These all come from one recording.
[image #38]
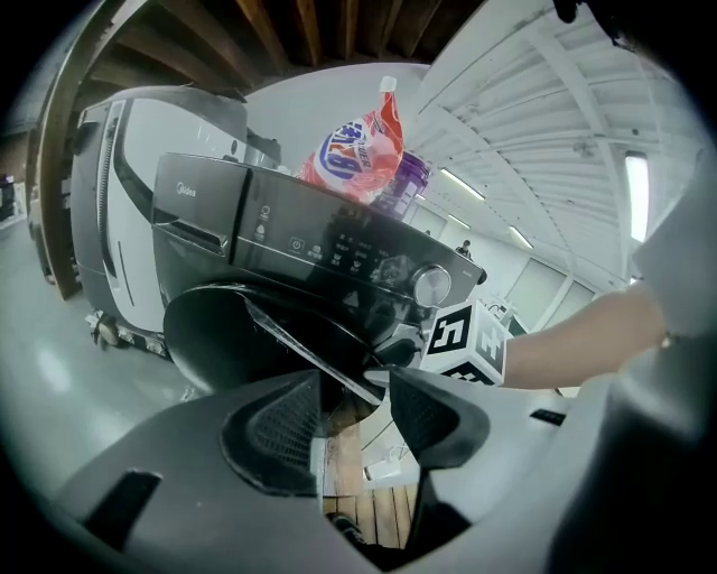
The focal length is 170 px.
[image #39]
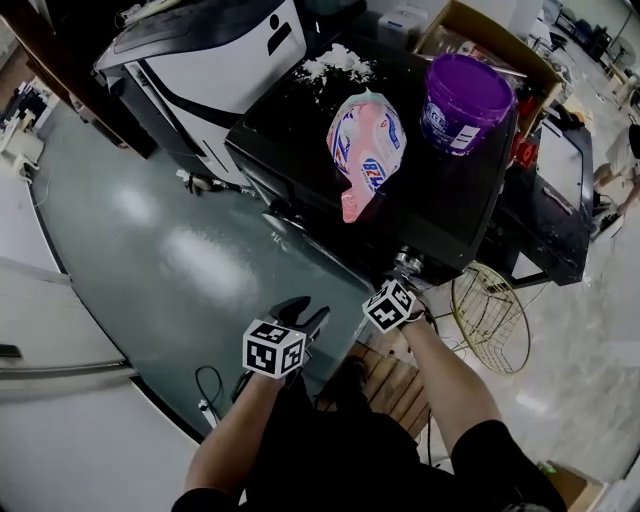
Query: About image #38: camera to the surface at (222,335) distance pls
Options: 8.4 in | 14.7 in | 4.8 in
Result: 8.4 in
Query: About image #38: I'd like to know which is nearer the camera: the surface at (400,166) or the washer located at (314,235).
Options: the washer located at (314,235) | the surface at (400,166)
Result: the washer located at (314,235)
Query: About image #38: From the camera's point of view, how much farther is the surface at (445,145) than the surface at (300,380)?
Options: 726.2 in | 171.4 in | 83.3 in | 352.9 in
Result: 83.3 in
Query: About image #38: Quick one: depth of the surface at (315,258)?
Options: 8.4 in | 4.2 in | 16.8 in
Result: 8.4 in
